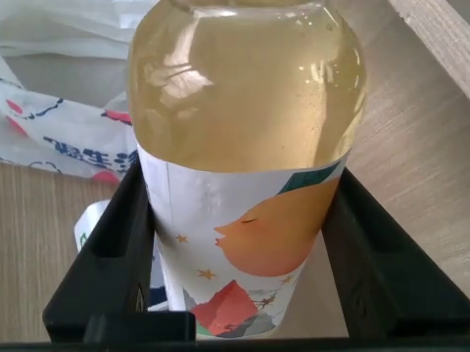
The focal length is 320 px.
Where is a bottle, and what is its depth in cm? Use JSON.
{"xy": [247, 77], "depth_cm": 7.2}
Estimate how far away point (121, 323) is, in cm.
6.3
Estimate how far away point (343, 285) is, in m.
0.09
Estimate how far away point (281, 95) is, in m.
0.07
